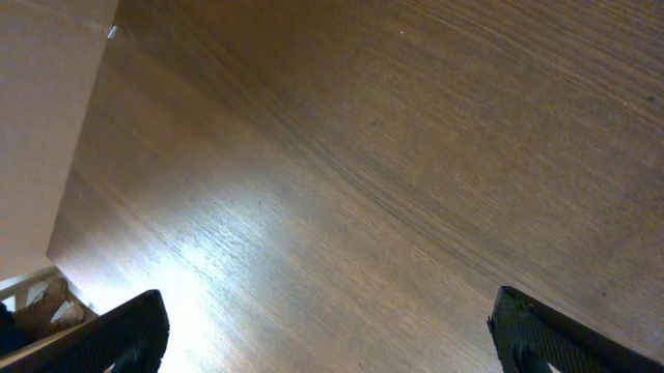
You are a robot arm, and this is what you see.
viewer distance to the surface at <359, 111> - 12.5 in.
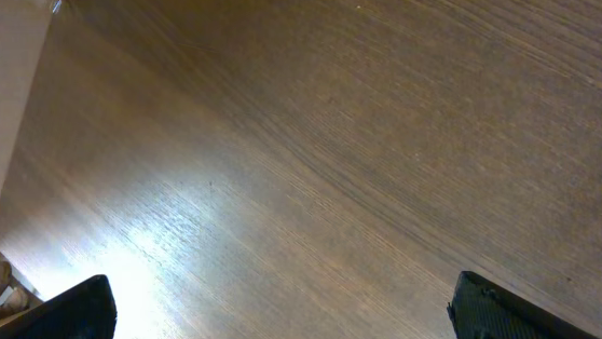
viewer distance to the surface at <206, 136> - 14.3 in.
